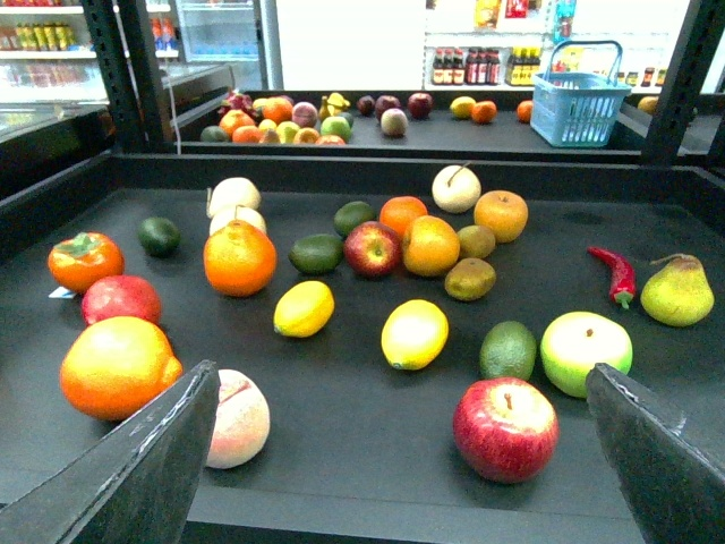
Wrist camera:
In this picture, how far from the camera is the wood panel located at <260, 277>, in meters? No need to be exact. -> Not in frame
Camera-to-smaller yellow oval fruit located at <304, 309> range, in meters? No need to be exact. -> 0.53
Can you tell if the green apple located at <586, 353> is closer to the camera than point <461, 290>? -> Yes
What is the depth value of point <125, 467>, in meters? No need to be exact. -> 0.07
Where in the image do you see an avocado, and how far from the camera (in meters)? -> <509, 350>, 0.46 m
